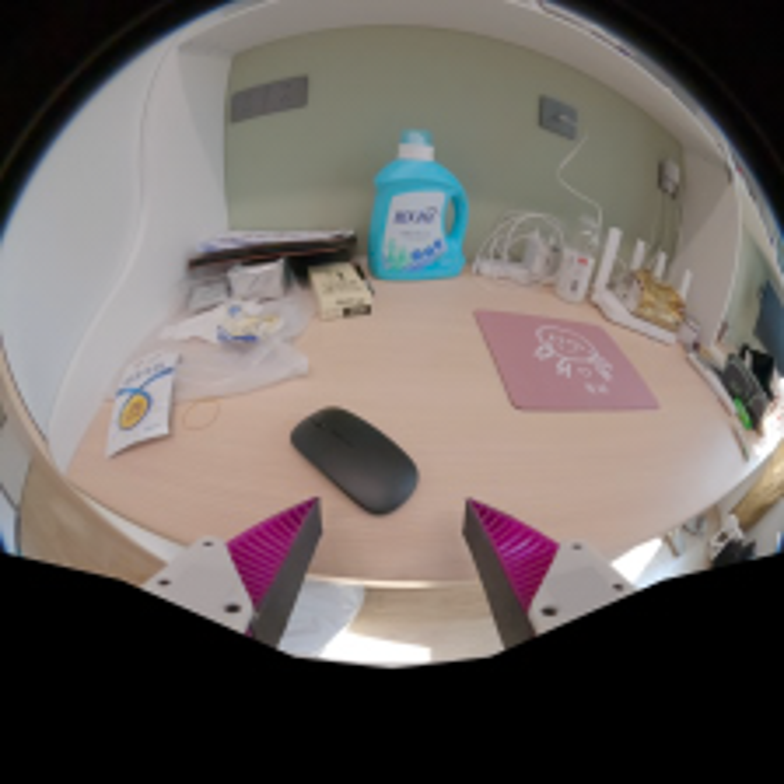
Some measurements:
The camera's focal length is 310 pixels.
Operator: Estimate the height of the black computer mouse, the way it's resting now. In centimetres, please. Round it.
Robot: 2 cm
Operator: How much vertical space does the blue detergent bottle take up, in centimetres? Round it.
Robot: 25 cm
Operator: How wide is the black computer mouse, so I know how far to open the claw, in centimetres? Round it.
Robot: 5 cm
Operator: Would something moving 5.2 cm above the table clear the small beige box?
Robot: yep
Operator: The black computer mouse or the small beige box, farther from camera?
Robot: the small beige box
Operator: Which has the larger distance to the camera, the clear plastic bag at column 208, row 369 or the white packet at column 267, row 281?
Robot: the white packet
